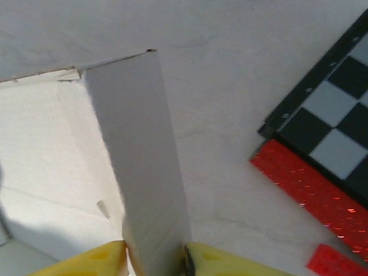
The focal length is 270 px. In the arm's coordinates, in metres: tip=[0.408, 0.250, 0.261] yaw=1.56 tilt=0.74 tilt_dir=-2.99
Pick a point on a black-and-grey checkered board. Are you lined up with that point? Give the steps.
Black-and-grey checkered board: at (337, 127)
Going straight down, the gripper lands at: (155, 255)
Offset right in the picture ≈ 0.170 m
Offset up in the picture ≈ 0.111 m
Picture right, in the arm's axes = (cos(yaw), sin(yaw)) = (cos(1.56), sin(1.56)) = (0.011, 1.000)
Picture up, in the arm's axes = (-sin(yaw), cos(yaw)) = (-1.000, 0.011)
Move = offset right × picture right + offset up × picture up = 0.170 × (0.011, 1.000) + 0.111 × (-1.000, 0.011) = (-0.109, 0.171) m
Goal = tip + move = (0.408, 0.250) + (-0.109, 0.171) = (0.299, 0.421) m
Distance to move = √((-0.109)² + 0.171²) = 0.203 m
Lined up (within 0.02 m)? 0.203 ≥ 0.02, so no
